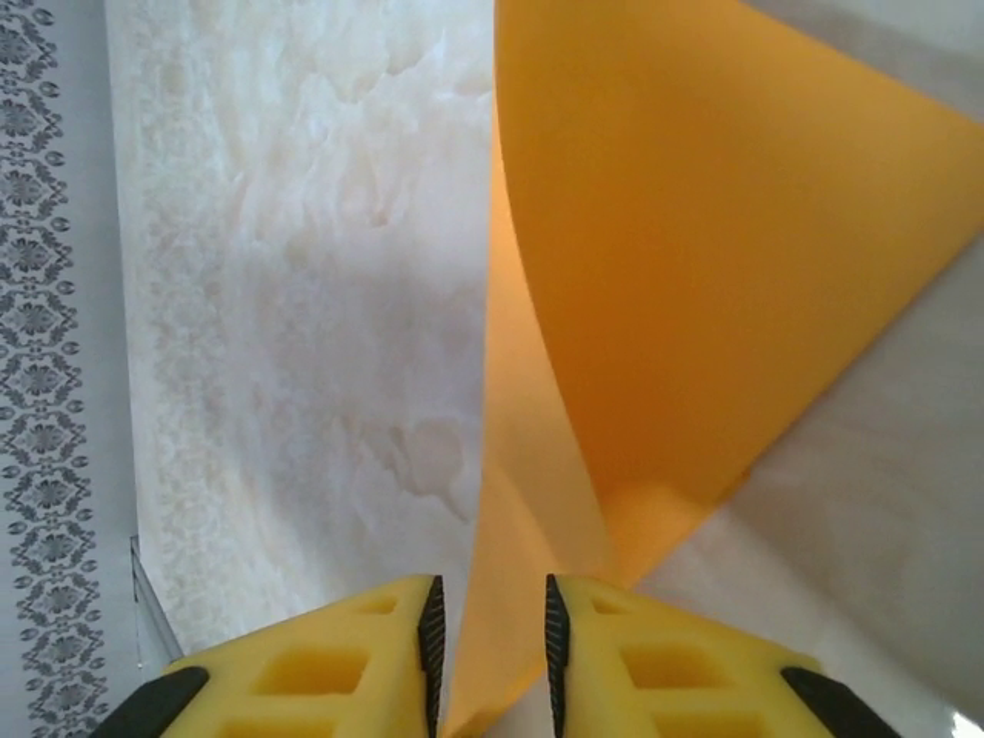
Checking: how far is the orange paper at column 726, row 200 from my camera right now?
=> 0.099 meters.
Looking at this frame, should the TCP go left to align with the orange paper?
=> No.
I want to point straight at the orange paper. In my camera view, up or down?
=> Up.
